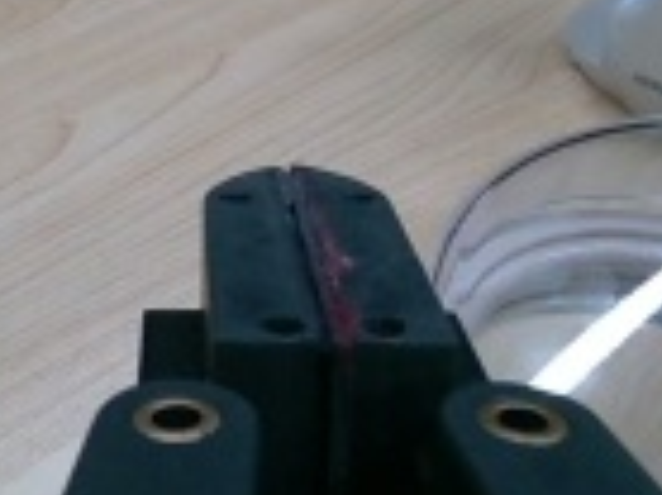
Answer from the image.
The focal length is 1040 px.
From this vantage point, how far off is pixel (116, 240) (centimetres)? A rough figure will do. 27 cm
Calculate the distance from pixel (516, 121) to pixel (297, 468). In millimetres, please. 276 mm
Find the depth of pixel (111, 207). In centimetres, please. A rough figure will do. 28 cm
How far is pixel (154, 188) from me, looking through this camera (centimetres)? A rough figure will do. 29 cm
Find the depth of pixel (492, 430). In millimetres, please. 74 mm
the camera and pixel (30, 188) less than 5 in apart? No
